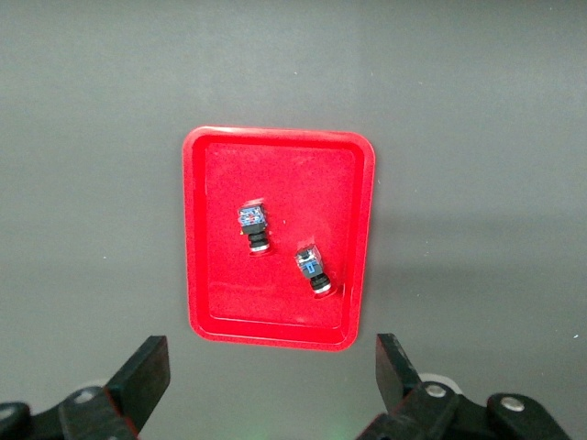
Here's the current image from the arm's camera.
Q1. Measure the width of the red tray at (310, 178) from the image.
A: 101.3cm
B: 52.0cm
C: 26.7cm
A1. C: 26.7cm

